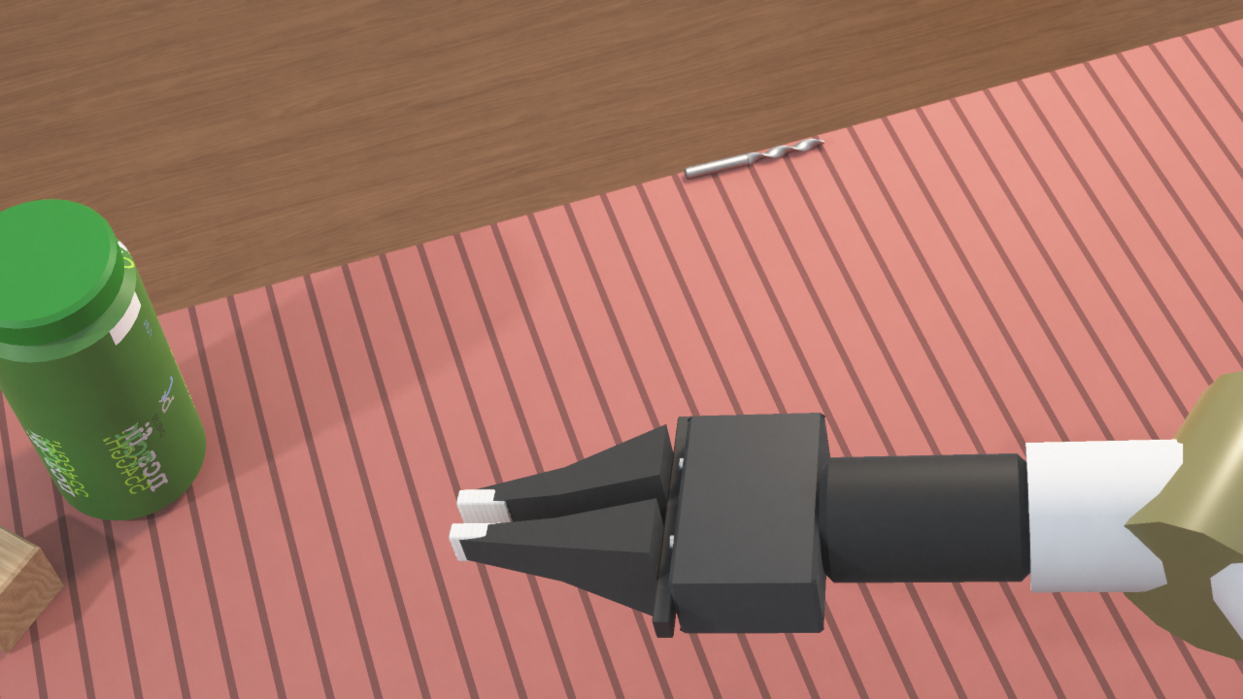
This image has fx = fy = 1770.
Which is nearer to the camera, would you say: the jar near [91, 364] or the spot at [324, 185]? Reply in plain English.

The jar near [91, 364] is in front.

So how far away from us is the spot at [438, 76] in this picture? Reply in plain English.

I'd estimate 1.983 m.

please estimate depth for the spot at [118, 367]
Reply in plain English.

I'd estimate 0.685 m.

